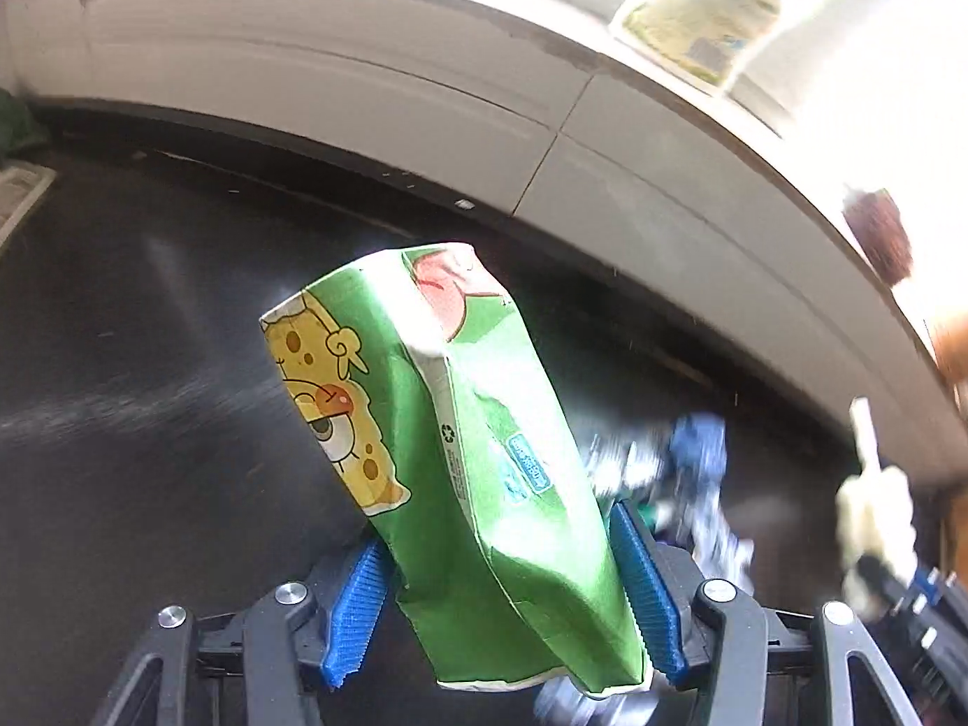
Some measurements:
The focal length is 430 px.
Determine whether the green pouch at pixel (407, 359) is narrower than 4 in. yes
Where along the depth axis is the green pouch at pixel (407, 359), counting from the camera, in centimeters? 7.6 cm
